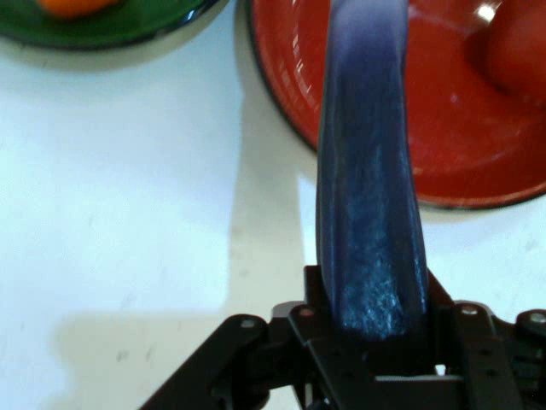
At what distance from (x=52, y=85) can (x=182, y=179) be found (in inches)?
3.99

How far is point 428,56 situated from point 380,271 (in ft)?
0.772

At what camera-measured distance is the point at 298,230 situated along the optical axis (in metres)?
0.326

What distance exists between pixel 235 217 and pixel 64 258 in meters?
0.105

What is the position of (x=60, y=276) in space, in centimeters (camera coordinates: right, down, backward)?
(-12.8, 4.3, -31.2)

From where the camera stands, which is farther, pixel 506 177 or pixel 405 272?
pixel 506 177

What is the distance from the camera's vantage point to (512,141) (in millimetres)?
334

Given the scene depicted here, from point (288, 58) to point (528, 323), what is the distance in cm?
23.2

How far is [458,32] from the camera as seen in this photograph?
0.344 m

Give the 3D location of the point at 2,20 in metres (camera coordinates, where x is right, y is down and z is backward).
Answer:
(-0.154, -0.105, -0.296)

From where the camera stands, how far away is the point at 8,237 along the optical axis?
31.3cm

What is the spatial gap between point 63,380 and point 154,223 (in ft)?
0.344

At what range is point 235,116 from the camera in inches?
13.18

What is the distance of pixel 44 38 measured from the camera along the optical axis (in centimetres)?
29.4

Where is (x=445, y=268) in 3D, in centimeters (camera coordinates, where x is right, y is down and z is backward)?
(10.9, 4.1, -32.9)

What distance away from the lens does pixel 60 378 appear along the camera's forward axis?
30.4 centimetres

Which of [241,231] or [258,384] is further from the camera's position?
[241,231]

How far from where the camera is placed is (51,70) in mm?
330

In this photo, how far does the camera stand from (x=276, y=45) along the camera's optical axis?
0.316 meters

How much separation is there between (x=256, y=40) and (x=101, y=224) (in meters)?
0.145
